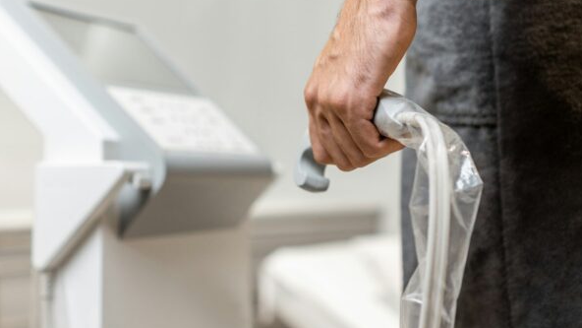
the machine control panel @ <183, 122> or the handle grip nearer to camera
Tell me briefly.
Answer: Pretty sure it's the handle grip.
